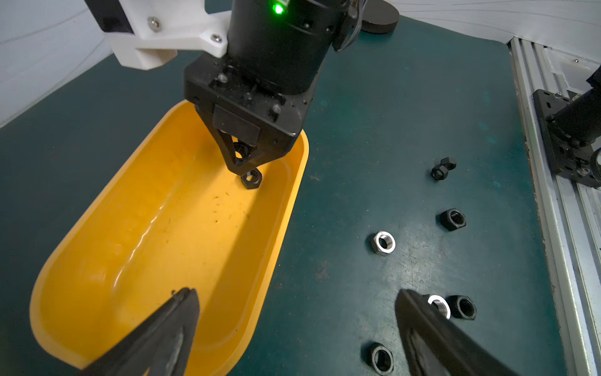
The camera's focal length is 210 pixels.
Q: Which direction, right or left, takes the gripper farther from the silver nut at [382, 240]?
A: left
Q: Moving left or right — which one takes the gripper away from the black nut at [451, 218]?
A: left
